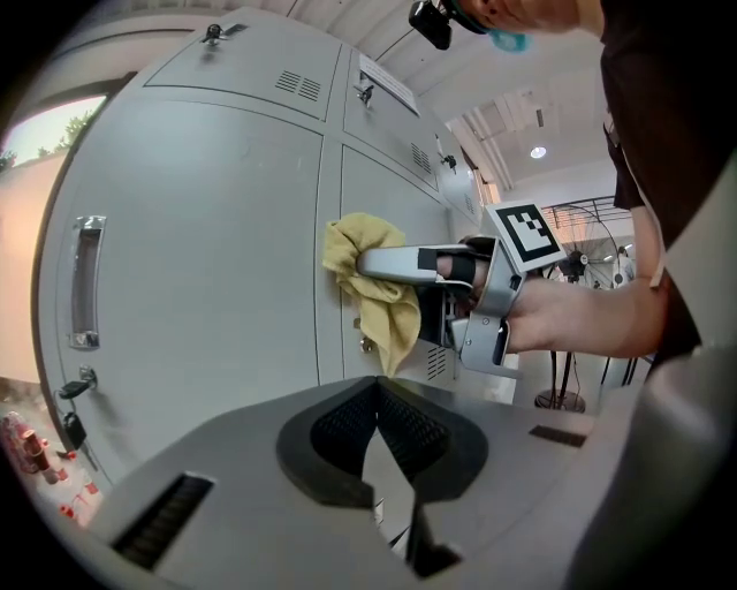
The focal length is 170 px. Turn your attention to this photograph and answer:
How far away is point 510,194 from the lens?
3563mm

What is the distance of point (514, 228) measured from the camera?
115 millimetres

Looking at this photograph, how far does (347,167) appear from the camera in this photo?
0.676 feet

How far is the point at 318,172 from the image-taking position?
0.588ft

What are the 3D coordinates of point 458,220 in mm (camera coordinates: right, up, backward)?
(240, 208, -434)

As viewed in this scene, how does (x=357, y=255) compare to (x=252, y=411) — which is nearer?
(x=252, y=411)

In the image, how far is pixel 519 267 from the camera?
0.108m

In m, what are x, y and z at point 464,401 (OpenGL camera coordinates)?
(0.046, -0.053, -0.073)

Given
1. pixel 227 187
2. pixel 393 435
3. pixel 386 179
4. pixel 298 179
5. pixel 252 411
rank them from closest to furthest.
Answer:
pixel 252 411, pixel 393 435, pixel 227 187, pixel 298 179, pixel 386 179

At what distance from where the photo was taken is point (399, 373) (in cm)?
24.9

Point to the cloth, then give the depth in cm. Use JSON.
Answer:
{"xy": [377, 293], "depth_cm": 17.0}

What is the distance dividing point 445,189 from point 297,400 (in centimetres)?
52.0

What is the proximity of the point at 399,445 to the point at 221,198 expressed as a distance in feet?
0.754

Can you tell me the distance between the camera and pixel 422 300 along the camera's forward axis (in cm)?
19.3

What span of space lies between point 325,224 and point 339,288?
0.245ft

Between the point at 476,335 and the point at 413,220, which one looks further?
the point at 413,220

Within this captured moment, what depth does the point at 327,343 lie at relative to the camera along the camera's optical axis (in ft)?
0.590

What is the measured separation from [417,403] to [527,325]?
127 mm
